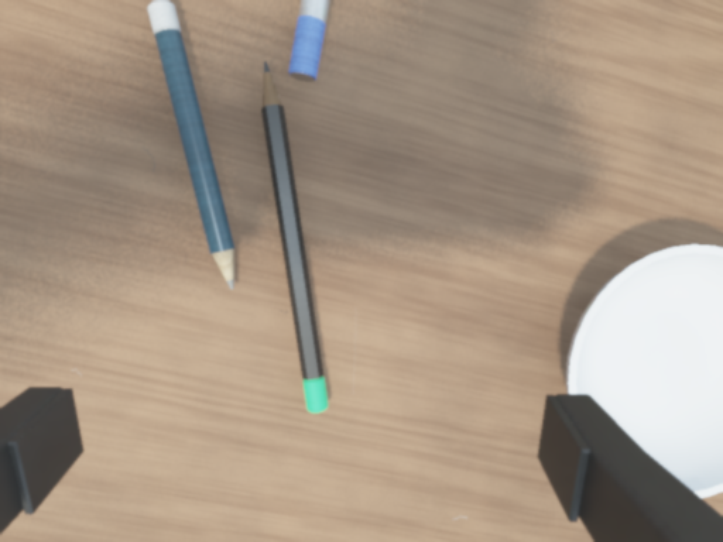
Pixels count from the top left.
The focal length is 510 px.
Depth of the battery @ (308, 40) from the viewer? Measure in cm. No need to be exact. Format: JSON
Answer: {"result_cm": 19}
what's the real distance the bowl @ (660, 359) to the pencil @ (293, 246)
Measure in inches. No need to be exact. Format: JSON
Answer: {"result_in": 6}
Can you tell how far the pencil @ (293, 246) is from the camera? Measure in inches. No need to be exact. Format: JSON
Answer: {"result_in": 8}
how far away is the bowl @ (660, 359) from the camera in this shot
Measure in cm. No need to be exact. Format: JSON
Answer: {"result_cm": 22}
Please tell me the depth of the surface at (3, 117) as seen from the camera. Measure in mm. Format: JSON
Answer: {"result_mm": 185}
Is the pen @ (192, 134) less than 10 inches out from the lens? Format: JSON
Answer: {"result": true}
